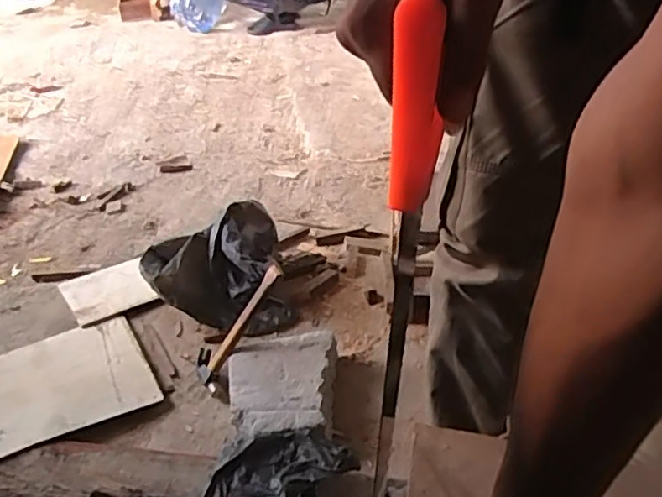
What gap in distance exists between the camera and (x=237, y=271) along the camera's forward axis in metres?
1.210

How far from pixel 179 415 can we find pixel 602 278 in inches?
36.28

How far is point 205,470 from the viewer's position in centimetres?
91.1

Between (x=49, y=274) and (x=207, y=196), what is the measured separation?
48.2cm

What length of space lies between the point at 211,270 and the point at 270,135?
3.037 ft

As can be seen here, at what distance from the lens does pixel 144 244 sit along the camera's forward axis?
4.988 ft

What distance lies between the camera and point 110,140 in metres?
2.018

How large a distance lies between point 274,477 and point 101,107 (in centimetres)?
181.7

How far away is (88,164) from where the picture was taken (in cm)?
188.5

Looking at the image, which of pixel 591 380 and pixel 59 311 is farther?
pixel 59 311

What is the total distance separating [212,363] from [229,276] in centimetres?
19.6

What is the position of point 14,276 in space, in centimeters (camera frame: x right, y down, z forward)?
(-74.8, 6.6, 140.1)

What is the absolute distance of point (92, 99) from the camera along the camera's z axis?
2332mm

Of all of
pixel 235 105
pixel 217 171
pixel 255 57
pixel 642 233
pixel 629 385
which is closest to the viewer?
pixel 642 233

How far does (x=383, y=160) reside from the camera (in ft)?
6.010

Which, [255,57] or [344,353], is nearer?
[344,353]

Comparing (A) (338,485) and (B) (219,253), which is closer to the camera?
(A) (338,485)

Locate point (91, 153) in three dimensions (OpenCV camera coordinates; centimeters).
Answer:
(-79.1, -31.3, 195.4)

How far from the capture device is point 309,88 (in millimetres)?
2317

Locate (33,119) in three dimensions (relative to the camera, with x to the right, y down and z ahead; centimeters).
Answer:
(-111.6, -48.3, 221.1)

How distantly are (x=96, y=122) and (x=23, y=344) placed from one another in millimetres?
1208

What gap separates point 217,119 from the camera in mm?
2149

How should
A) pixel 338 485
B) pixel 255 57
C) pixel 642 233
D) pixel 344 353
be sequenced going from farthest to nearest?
pixel 255 57 → pixel 344 353 → pixel 338 485 → pixel 642 233
